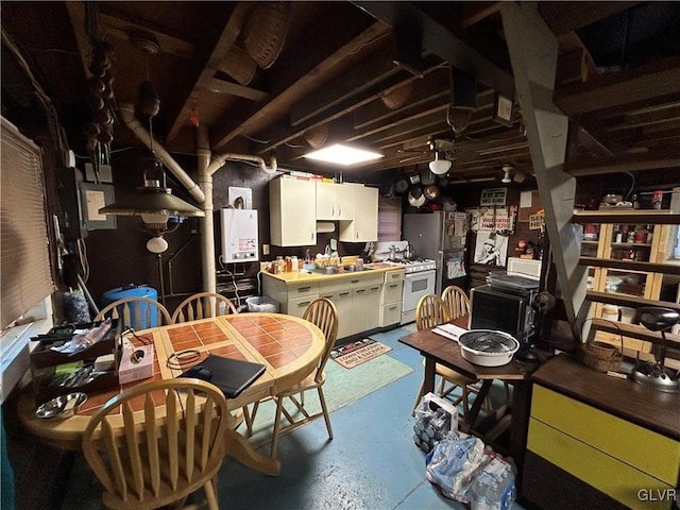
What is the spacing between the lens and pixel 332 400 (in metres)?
2.40

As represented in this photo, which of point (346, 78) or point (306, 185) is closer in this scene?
point (346, 78)

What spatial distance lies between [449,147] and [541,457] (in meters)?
2.09

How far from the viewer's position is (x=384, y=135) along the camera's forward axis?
2.47 metres

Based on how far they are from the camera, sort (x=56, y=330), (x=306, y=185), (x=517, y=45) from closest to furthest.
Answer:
(x=517, y=45), (x=56, y=330), (x=306, y=185)

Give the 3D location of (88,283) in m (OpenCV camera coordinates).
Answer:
(-2.31, 0.26, 2.62)

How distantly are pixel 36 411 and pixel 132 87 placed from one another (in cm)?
190

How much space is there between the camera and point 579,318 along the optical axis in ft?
5.39

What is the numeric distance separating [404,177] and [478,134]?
1.94 m

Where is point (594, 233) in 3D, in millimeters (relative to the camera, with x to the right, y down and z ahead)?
(3204, -274, 3594)

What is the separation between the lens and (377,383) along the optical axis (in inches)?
104

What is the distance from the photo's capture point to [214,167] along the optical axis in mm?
2834

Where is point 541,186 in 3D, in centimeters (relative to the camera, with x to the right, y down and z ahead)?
(87, -30, 123)

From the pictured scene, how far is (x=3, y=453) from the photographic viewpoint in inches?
30.9

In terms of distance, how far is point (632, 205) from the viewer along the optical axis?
3.21m

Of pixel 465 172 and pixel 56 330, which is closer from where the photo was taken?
pixel 56 330

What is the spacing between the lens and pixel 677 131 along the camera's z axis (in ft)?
6.83

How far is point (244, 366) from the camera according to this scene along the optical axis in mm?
1446

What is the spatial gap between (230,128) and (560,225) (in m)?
2.32

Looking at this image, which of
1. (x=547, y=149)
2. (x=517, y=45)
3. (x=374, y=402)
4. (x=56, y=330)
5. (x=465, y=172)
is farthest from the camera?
(x=465, y=172)

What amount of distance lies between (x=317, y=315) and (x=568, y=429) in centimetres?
162

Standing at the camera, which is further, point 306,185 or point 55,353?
point 306,185

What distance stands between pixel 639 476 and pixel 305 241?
3107 mm
